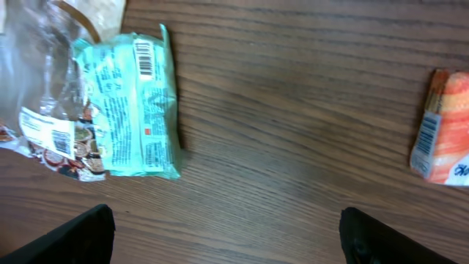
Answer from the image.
### Which way would you flick the orange pack, right or left from the camera's view, to widen its gap to the teal packet seen at [126, 66]?
A. left
B. right
B. right

### If a sideways scanning beam hits the teal packet seen at [126, 66] after the orange pack, is it travelling toward the left or right?
A. left
B. right
A. left

### Swinging the camera right or left would put the barcode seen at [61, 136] closer to the centre of view. Which is it?
A. left
B. right
A. left

### With pixel columns counted from the left edge, is the barcode's column minus the centre column positive or negative?
A. negative
B. positive
A. negative

### Were the photo printed and hung upside down on a wall, which of the orange pack or the teal packet seen at [126, 66] would be seen nearer the ceiling?
A. the orange pack
B. the teal packet
A. the orange pack

